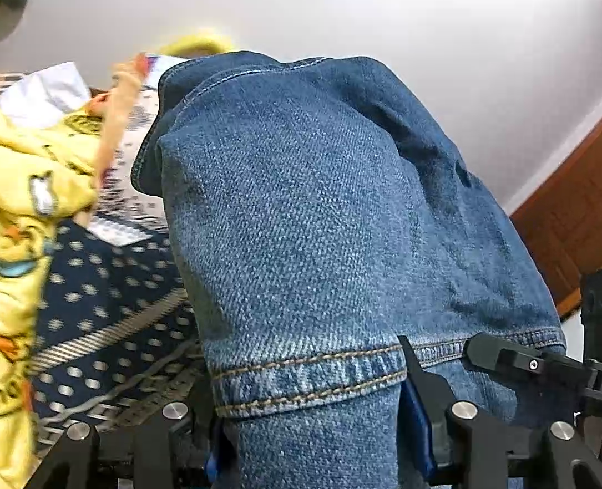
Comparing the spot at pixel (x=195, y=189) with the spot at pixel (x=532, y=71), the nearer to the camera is the spot at pixel (x=195, y=189).
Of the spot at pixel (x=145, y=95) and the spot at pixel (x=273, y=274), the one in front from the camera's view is the spot at pixel (x=273, y=274).
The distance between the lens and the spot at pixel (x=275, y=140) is 0.104 m.
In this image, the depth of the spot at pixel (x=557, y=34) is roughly 1.124 m.
